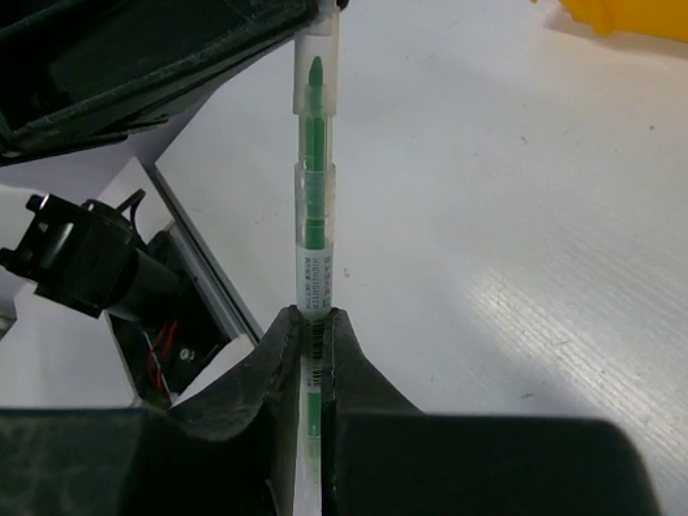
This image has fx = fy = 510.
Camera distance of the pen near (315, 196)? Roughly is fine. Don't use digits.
One hundred twenty-one millimetres
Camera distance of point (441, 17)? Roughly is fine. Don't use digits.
Four hundred sixty-nine millimetres
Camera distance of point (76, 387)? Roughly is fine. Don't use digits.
Five hundred thirty-four millimetres
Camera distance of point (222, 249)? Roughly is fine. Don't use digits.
Five hundred one millimetres
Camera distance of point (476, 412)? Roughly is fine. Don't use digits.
Two hundred ninety-three millimetres
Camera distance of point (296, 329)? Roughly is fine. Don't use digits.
One hundred twenty-six millimetres
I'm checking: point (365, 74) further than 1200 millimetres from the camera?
No
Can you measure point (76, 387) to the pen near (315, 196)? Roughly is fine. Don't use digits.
Five hundred twenty-one millimetres
